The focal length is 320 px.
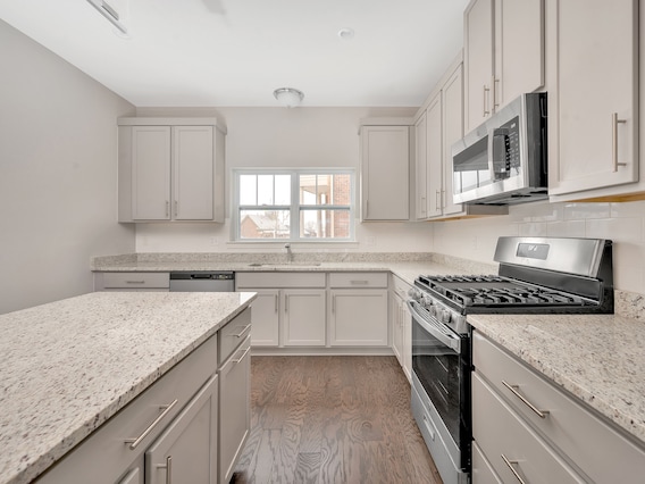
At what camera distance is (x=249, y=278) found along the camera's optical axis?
322cm

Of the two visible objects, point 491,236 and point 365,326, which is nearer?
point 491,236

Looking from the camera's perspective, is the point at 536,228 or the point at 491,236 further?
the point at 491,236

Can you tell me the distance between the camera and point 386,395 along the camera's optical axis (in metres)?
2.45

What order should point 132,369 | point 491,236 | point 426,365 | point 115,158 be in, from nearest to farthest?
point 132,369
point 426,365
point 491,236
point 115,158

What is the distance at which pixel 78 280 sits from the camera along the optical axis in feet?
10.1

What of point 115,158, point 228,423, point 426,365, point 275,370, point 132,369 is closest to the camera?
point 132,369

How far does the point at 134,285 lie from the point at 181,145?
1.54 meters

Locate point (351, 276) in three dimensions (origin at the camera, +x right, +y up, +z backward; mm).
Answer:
(294, -346, -3193)

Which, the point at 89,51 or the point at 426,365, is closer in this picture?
the point at 426,365

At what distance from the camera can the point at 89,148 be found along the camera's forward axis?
3.18 metres

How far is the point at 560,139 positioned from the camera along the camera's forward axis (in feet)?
3.98

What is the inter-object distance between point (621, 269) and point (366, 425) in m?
1.65

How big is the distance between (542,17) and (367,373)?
2664 millimetres

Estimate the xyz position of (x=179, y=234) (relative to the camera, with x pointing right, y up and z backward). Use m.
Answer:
(-1.68, 0.09, -3.88)

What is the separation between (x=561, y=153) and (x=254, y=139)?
3.24 meters

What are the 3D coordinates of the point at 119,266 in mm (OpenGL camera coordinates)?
(-2148, -261, -3520)

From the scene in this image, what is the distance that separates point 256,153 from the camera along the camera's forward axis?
3.83 m

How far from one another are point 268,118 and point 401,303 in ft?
8.52

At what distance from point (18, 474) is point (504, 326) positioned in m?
1.29

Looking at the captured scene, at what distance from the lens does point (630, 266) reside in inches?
49.5

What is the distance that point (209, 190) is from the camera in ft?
11.7

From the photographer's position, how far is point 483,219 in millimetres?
2537
